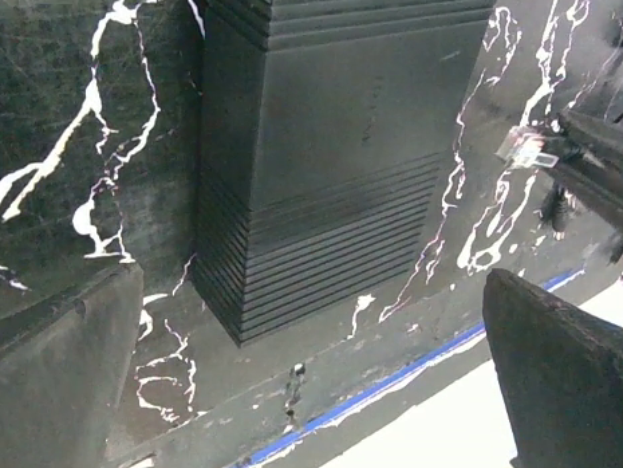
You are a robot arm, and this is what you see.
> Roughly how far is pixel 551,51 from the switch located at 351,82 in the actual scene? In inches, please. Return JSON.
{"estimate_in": 5}
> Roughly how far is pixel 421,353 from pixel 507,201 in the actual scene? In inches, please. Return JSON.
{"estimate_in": 4}
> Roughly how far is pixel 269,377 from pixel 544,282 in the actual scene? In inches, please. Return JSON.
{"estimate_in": 9}
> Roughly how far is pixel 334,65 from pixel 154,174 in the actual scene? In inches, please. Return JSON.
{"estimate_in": 2}
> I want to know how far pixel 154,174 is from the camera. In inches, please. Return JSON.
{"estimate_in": 6}
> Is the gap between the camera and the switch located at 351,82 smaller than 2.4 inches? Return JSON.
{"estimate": false}
